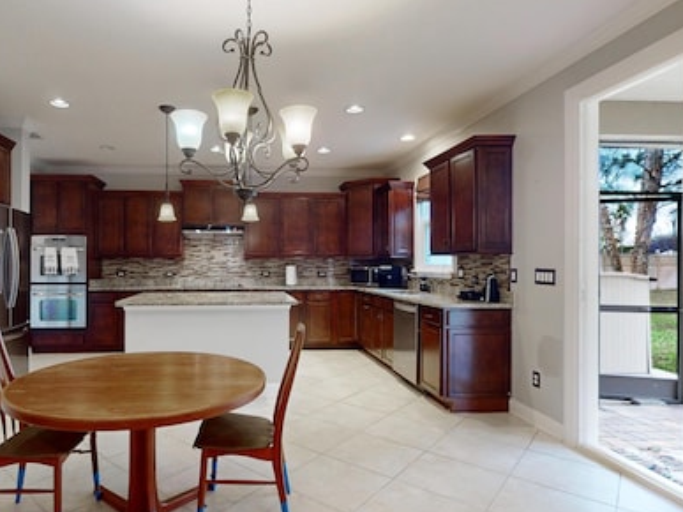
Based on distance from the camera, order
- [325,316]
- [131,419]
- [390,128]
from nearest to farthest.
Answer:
[131,419] → [390,128] → [325,316]

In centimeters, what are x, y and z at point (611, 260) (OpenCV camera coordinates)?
(245, 5, 467)

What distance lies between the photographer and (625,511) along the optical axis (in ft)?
8.27

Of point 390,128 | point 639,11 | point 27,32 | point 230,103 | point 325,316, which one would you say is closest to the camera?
point 230,103

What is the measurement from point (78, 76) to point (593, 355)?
168 inches

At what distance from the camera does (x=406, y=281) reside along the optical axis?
621cm

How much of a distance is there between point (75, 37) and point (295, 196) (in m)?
4.13

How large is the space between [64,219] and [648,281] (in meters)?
6.58

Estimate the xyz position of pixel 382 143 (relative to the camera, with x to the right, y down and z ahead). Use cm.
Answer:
(43, -139, 552)

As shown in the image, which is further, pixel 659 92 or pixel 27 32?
pixel 659 92

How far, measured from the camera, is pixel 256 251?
6289 millimetres

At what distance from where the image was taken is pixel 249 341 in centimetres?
394

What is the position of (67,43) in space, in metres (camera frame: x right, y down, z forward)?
(-1.80, -1.40, 2.49)

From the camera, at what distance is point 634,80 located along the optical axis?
299cm

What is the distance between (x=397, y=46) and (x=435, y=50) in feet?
0.92

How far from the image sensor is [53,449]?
1622 millimetres

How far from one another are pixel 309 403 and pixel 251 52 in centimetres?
294

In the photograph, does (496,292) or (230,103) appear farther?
(496,292)

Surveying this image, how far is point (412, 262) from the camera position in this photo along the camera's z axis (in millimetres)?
6176

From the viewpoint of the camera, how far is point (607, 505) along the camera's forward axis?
8.38 ft

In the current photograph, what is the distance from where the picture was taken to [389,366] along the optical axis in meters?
5.17

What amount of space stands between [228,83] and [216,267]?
3615mm

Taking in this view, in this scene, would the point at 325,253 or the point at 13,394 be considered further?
the point at 325,253
